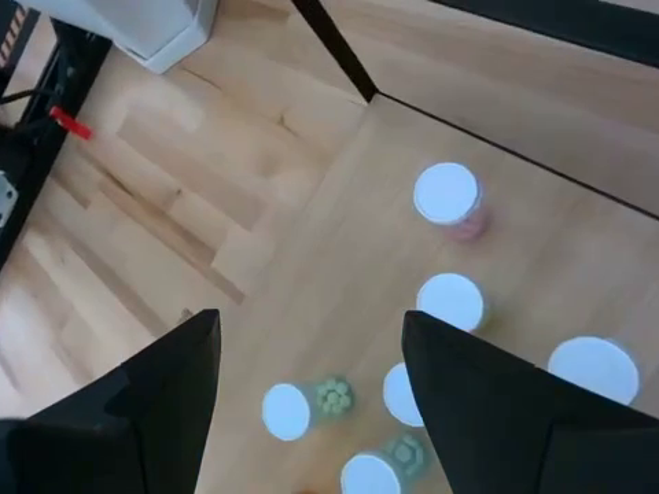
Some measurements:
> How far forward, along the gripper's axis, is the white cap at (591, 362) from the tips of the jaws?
3.6 cm
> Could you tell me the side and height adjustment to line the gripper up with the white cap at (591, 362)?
Right: 10.2 cm; down: 3.5 cm
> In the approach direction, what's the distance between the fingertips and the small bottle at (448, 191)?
9.1 cm
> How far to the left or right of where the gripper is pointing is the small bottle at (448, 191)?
Right: 6.5 cm
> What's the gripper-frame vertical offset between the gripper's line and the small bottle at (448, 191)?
Up: 1.5 cm
